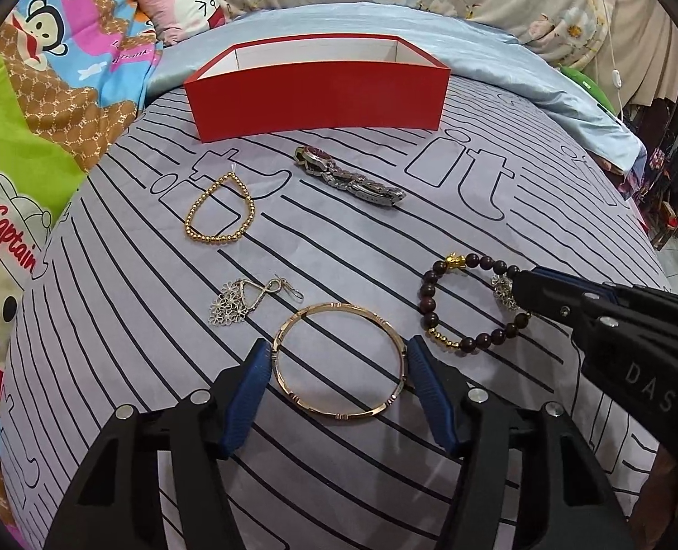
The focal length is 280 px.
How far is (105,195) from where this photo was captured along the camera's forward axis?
0.186 meters

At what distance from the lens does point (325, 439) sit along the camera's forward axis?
0.103 metres

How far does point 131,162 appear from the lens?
21.2 cm

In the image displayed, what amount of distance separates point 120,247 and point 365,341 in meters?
0.179

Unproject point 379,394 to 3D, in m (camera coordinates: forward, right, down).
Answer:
(0.114, 0.018, 0.053)

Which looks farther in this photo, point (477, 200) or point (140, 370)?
point (477, 200)

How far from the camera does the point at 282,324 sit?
13.2 centimetres

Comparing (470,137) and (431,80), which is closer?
(431,80)

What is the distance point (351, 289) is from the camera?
14.3 cm

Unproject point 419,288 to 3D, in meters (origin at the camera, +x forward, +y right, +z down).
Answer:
(0.143, 0.042, 0.007)

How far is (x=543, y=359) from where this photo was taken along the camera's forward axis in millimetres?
117

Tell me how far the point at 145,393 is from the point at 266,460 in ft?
0.235

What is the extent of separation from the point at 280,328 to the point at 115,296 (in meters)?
0.115

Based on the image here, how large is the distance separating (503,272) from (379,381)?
0.094 m

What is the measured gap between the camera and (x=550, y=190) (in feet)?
0.624

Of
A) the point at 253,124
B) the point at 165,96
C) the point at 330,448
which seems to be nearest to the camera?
the point at 330,448

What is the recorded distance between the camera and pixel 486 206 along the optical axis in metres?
0.176

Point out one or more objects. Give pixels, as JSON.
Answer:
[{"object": "smooth rose-gold bangle", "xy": [338, 362]}]
